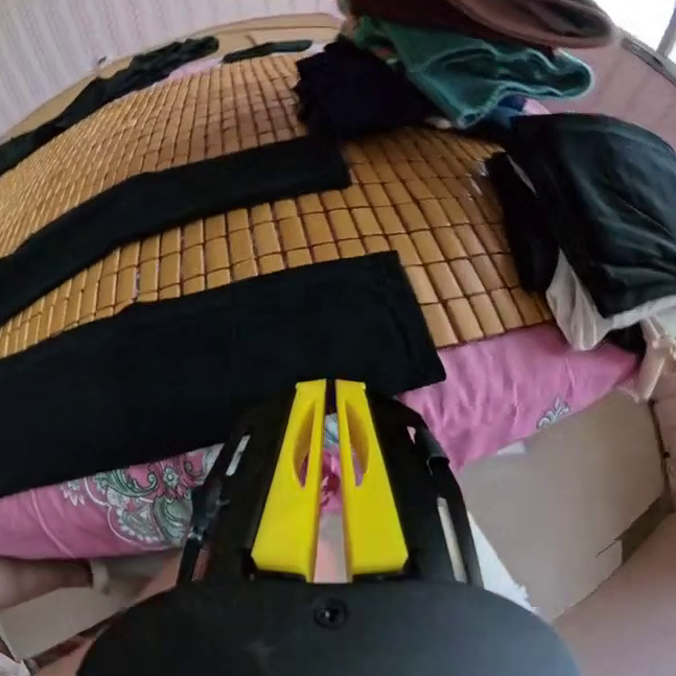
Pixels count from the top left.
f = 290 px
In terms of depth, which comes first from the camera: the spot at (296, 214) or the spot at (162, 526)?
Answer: spot at (162, 526)
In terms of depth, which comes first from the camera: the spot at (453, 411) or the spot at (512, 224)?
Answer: spot at (453, 411)
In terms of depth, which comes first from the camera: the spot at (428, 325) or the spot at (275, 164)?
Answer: spot at (428, 325)
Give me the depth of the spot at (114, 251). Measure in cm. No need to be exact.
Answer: 29
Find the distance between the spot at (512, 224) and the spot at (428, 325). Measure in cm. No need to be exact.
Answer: 18
